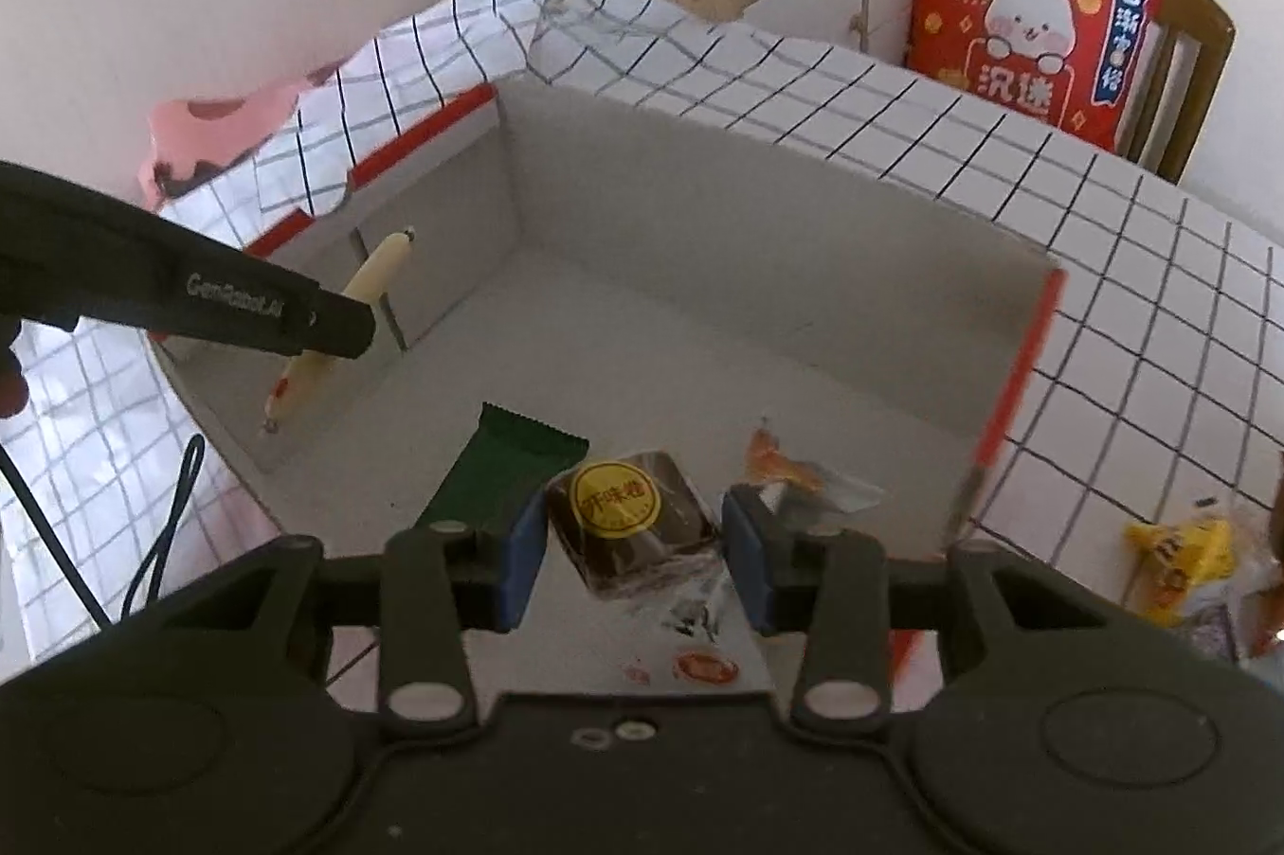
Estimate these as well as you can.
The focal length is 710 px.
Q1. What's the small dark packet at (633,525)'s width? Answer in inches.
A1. About 1.1 inches, judging by the image.

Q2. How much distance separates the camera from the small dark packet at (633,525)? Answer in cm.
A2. About 13.1 centimeters from the camera.

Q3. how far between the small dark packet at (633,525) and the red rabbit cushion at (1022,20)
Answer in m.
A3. Just about 0.919 meters.

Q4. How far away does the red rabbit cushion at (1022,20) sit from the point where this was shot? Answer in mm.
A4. Close to 756 millimeters.

